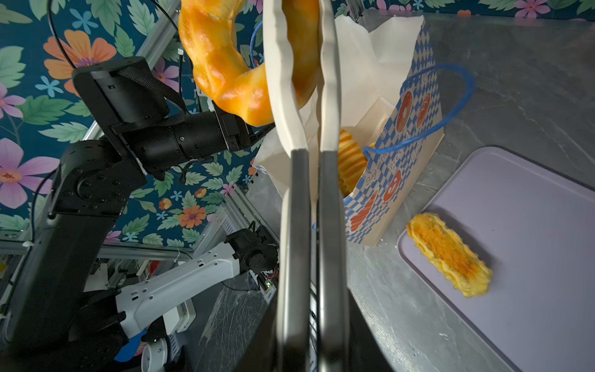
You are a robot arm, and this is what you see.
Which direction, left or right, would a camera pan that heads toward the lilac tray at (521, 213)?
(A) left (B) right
(B)
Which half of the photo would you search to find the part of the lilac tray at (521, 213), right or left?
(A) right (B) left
(A)
